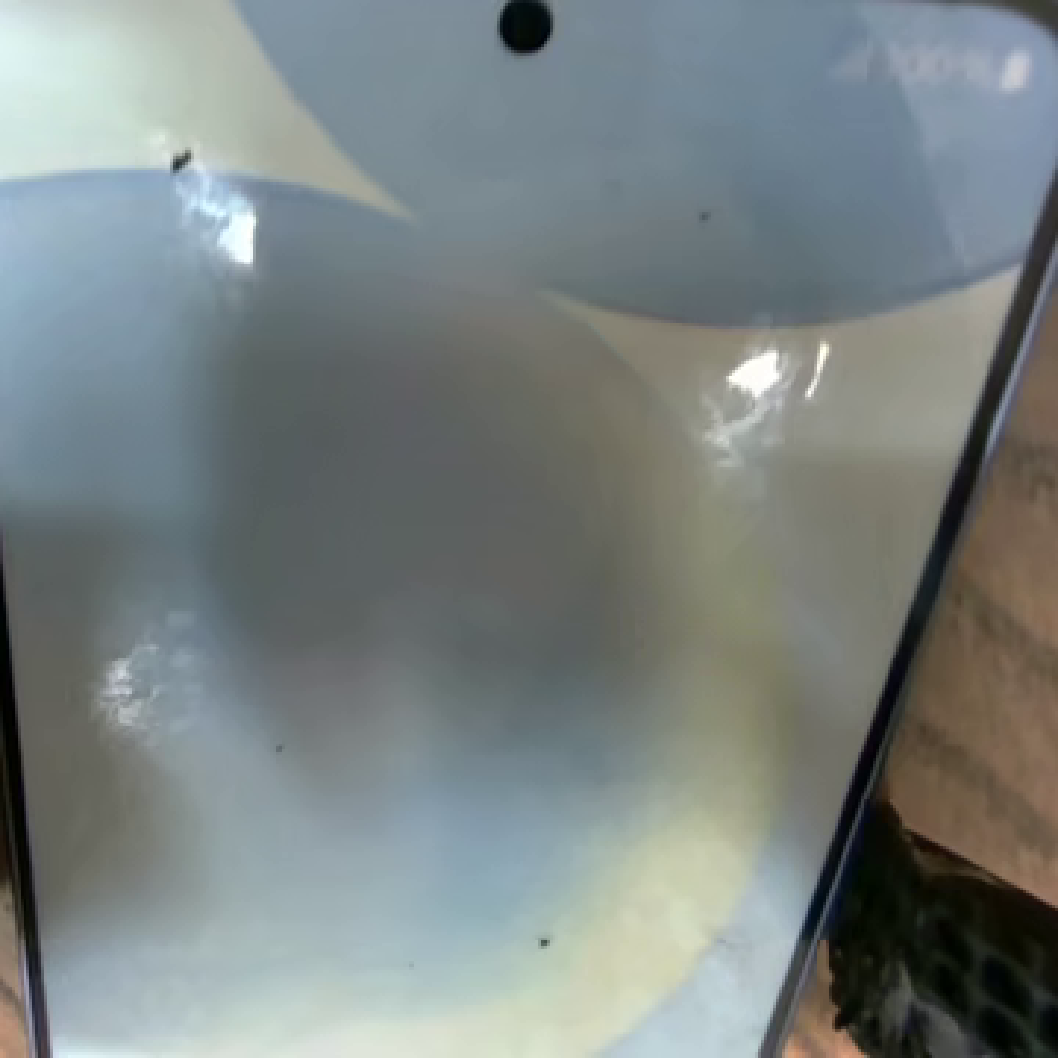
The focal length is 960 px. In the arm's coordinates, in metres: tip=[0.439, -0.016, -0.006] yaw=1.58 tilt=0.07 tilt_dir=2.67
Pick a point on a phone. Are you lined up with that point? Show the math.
Phone: pixel (495, 307)
Going straight down, the gripper lands at: (387, 868)
Gap right in the image ≈ 0.008 m
Gap up in the image ≈ 0.055 m
Image right, in the arm's axes = (cos(yaw), sin(yaw)) = (cos(1.58), sin(1.58)) = (-0.009, 1.000)
Image up, in the arm's axes = (-sin(yaw), cos(yaw)) = (-1.000, -0.009)
Move = gap right × image right + gap up × image up = 0.008 × (-0.009, 1.000) + 0.055 × (-1.000, -0.009) = (-0.055, 0.008) m
New position = tip + move = (0.439, -0.016) + (-0.055, 0.008) = (0.384, -0.008) m
Distance to move = √((-0.055)² + 0.008²) = 0.056 m
Lined up (within 0.02 m)? 0.056 ≥ 0.02, so no
